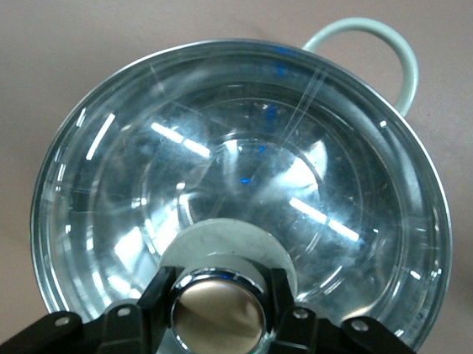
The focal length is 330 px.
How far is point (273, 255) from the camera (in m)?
0.165
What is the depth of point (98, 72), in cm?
31.6
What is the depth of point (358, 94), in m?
0.196
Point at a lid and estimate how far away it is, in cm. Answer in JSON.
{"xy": [255, 132], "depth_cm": 25.5}
